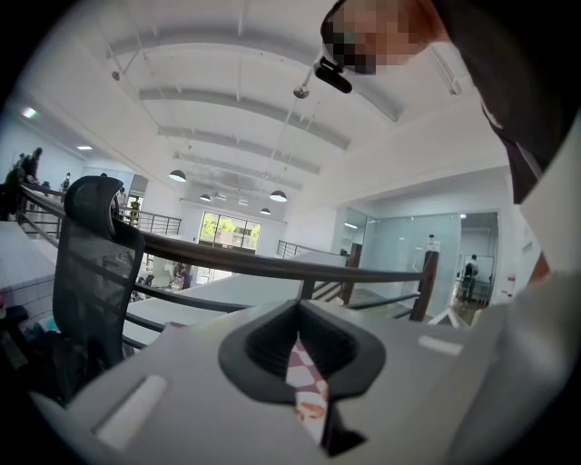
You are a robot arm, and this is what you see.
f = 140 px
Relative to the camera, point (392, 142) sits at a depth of 1.94 meters.
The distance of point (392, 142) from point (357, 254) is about 2.26 meters.
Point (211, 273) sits 4.93 meters from the camera.
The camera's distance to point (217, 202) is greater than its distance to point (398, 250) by 1.99 meters.
